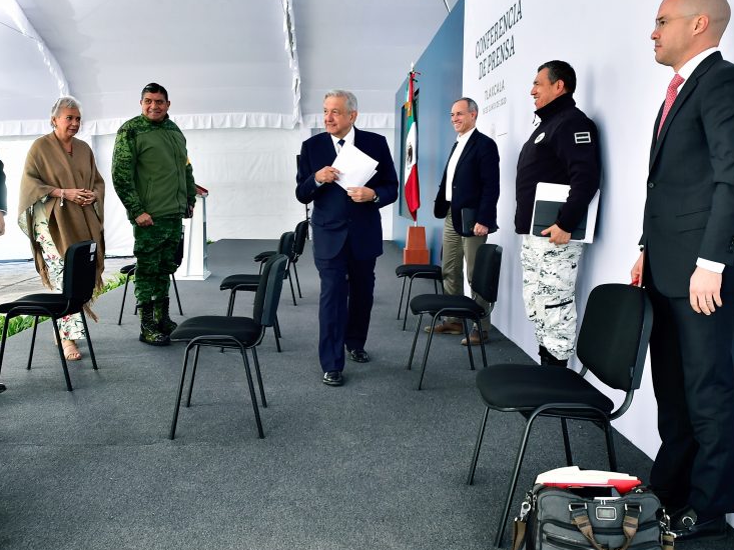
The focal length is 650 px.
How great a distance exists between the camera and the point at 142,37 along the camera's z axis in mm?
10368

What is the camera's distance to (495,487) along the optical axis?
2258 millimetres

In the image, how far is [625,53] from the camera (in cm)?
285

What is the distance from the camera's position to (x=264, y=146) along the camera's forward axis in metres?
13.5

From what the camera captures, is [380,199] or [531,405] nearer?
[531,405]

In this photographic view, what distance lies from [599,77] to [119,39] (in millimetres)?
9239

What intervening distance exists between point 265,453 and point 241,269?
21.0 ft

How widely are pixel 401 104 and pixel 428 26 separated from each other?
159 centimetres

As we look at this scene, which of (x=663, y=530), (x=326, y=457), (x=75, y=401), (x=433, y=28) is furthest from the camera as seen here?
(x=433, y=28)

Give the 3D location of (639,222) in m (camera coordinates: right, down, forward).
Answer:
(1.10, -0.21, 2.67)

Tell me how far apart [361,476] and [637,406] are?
1.16 metres

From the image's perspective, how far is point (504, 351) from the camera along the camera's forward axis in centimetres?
419

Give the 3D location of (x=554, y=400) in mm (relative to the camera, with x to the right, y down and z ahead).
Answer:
(531, 357, 1859)

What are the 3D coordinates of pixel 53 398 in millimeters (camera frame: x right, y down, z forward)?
(-1563, 617, 3213)

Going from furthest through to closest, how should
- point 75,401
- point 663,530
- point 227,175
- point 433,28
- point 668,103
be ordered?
point 227,175, point 433,28, point 75,401, point 668,103, point 663,530

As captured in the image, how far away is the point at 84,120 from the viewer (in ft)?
39.4

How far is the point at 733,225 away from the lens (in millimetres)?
1659

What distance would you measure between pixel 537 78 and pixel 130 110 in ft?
33.2

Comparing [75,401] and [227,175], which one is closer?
[75,401]

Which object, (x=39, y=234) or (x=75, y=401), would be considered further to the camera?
(x=39, y=234)

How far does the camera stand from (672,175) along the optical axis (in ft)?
6.10

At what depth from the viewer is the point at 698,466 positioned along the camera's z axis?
6.20 feet

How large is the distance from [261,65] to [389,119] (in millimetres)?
2867
